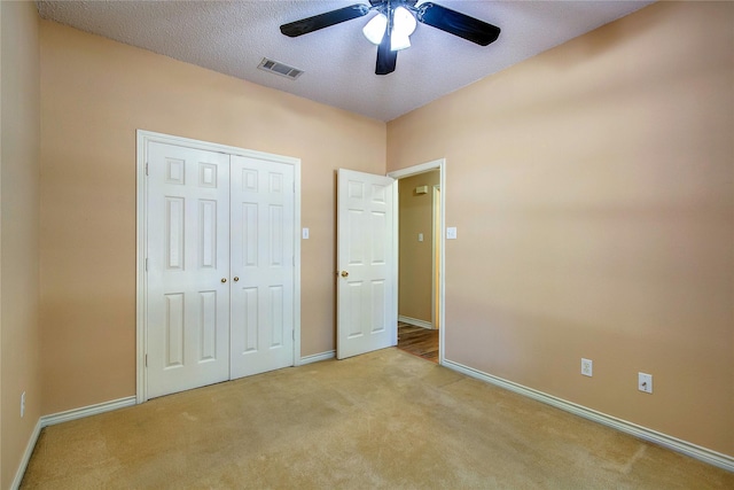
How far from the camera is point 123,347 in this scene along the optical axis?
2.50 metres

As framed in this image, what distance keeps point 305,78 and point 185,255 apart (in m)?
1.85

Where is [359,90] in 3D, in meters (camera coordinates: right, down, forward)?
(-0.07, -1.49, 3.23)

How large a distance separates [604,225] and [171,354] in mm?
3359

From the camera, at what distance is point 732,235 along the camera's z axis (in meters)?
1.82

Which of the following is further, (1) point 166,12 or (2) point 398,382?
(2) point 398,382

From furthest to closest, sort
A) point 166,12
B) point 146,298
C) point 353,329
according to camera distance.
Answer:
point 353,329 > point 146,298 > point 166,12

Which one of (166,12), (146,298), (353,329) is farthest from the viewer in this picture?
(353,329)

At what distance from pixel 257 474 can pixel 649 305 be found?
8.22 feet

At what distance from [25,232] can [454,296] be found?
316cm

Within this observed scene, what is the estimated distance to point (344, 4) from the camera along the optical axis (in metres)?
2.12

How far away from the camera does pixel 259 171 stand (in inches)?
123

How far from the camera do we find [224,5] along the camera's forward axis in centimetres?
211

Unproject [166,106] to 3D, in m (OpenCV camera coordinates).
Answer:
(-1.60, -1.11, 2.68)

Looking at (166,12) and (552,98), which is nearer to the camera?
(166,12)

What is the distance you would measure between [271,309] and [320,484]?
1767 mm

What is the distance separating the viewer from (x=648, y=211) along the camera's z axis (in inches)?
82.7

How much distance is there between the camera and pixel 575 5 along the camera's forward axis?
6.88 ft

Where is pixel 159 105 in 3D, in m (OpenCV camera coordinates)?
(-1.63, -1.10, 2.65)

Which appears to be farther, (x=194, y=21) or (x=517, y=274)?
(x=517, y=274)

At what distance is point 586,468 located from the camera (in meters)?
1.83

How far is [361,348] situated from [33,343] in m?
2.62

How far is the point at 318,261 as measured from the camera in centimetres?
352
